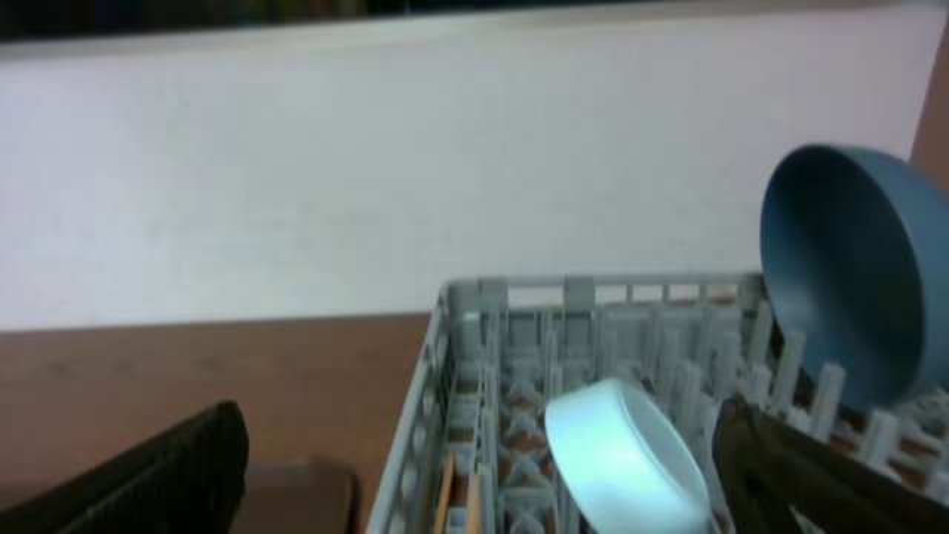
The fingertips would come level with the white cup at 625,460 after a forward move of 132 millimetres.
Laterally, the white cup at 625,460 lies away from the gripper tips by 88 millimetres right.
On the wrist cam picture, the white cup at 625,460 is away from where the fingers aim, vertically, by 145 millimetres down.
